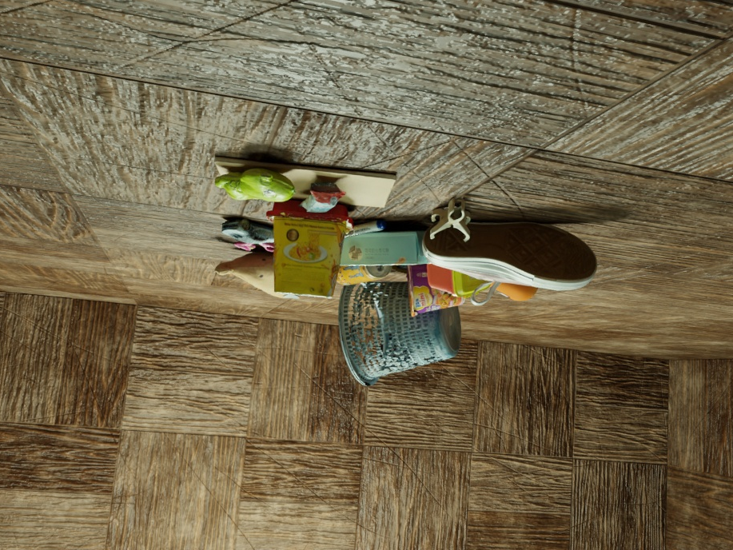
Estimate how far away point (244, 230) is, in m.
1.166
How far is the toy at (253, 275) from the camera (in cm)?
143.7
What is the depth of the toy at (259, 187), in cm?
84.5
